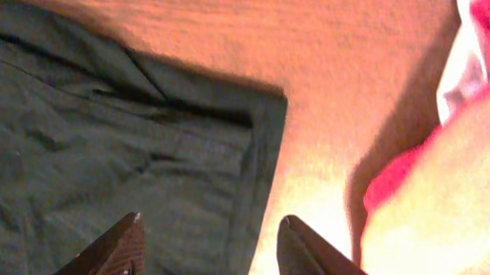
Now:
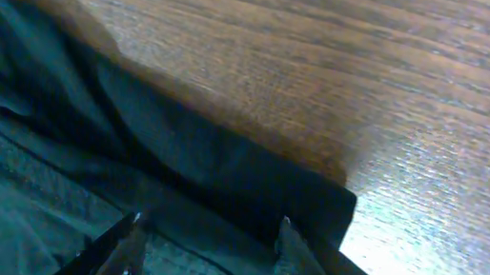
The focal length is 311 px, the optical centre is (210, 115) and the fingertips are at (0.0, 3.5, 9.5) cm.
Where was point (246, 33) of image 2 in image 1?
[219, 30]
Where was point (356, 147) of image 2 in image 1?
[284, 75]
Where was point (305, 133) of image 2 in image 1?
[258, 74]
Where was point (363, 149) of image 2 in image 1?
[287, 75]
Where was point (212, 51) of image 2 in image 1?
[203, 42]
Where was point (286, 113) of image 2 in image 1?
[247, 66]
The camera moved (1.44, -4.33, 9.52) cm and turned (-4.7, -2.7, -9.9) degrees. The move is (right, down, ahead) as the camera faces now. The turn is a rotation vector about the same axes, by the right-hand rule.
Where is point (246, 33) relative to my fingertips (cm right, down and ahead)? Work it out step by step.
Same point in image 1: (219, 30)
Lens distortion: small, but the point shifts too little to triangulate reliably
Estimated depth ≈ 10.5 cm
Right of the camera = (x - centre x) · depth / focal length = (246 - 210) · 10.5 / 311 = 1.2 cm
Down from the camera = (y - centre y) · depth / focal length = (33 - 115) · 10.5 / 311 = -2.8 cm
From the fingertips = (right, down, depth) - fingertips = (1.2, -2.8, 10.5) - (0.0, 3.5, 9.5) = (1.2, -6.3, 1.0) cm
Between the fingers? no
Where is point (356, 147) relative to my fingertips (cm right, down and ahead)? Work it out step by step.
Same point in image 1: (284, 75)
Lens distortion: small
Corrected for the turn = (284, 75) rotated by (4.7, 2.7, 9.9) degrees = (309, 63)
Parallax in y = 63 - 147 = -84 px
Pixels from centre = 63 - 115 = -52 px
Depth = (focal length · move down - pixels from centre · move ahead) / parallax = (311 · (-4.33) - (-52) · 9.52) / (-84) = (-1346.63 - (-495.04)) / (-84) = -851.59 / (-84) = 10.1 cm
Right of the camera = (x - centre x) · depth / focal length = (356 - 210) · 10.1 / 311 = 4.7 cm
Down from the camera = (y - centre y) · depth / focal length = (147 - 115) · 10.1 / 311 = 1.0 cm
From the fingertips = (right, down, depth) - fingertips = (4.7, 1.0, 10.1) - (0.0, 3.5, 9.5) = (4.7, -2.5, 0.6) cm
Between the fingers? no
